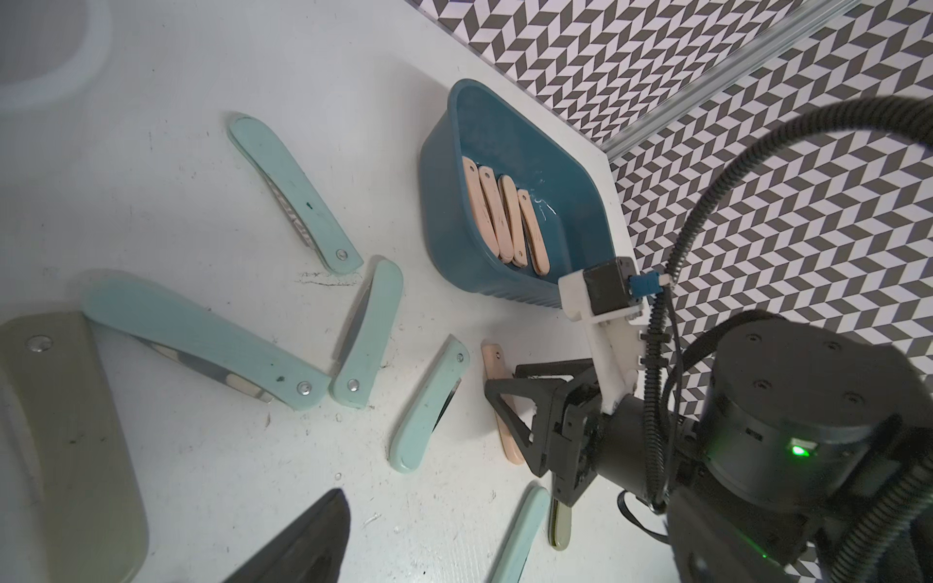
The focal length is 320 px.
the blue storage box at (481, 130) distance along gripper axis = 0.294 m
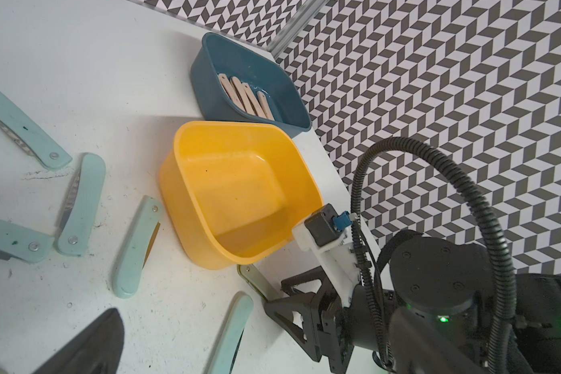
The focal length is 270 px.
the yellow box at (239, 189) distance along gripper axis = 0.290 m
